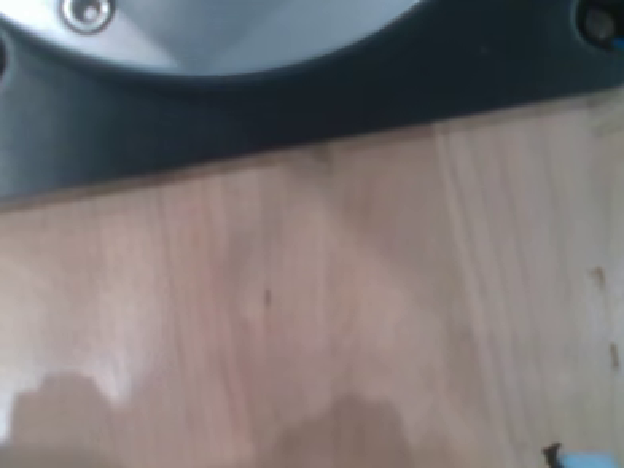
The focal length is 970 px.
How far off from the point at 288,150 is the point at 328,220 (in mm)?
15

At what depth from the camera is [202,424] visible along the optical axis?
0.172 m

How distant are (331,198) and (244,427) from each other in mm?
44

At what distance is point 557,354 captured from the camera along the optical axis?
17.7 cm

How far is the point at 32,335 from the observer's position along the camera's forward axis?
170mm

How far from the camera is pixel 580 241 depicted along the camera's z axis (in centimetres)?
17.7

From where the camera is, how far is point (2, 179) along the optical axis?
0.547 ft

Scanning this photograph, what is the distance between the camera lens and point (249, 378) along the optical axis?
172mm

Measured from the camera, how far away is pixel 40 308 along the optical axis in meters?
0.170

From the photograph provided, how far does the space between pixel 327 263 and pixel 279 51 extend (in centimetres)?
4.1

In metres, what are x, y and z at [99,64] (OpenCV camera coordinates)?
(-0.034, -0.027, 0.156)

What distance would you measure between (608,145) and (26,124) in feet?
0.341

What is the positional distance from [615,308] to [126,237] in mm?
88

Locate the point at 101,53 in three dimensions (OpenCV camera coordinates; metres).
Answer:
(-0.034, -0.029, 0.154)

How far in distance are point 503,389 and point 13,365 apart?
87 mm

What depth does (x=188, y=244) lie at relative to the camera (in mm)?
173

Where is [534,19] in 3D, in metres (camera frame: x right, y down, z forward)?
(0.039, -0.038, 0.174)

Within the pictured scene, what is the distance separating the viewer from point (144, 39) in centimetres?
15.3
